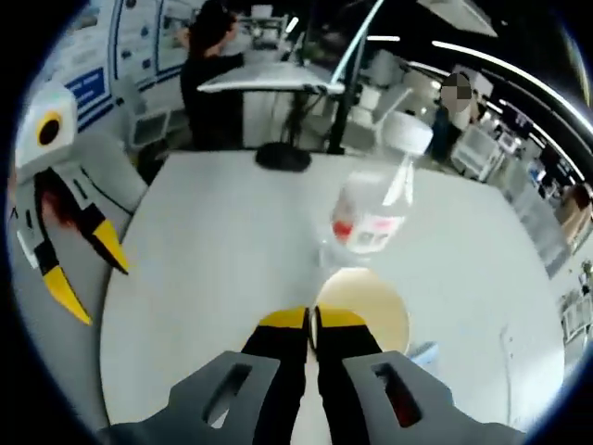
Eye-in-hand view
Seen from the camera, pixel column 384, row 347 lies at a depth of 9.1 centimeters.
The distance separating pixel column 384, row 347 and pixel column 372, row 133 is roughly 140.6 centimeters.
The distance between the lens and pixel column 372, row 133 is 124.9 centimeters.
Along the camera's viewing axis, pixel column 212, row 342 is 14.0 centimeters out.
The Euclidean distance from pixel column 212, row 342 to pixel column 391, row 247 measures 24.4 centimeters.
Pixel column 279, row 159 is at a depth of 32.4 centimeters.
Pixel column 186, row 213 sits 23.7 centimeters from the camera.
